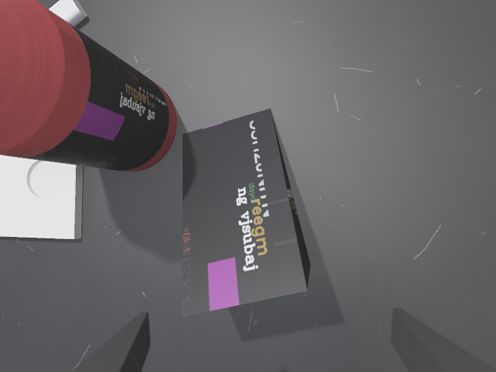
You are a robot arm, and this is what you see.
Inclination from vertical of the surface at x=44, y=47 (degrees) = 32
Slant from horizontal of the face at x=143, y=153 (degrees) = 90
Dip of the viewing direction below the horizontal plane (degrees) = 79
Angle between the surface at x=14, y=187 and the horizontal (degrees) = 0
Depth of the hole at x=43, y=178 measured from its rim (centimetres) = 0.3
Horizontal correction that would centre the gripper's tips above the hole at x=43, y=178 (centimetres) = 19.3
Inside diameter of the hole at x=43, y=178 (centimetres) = 2.9
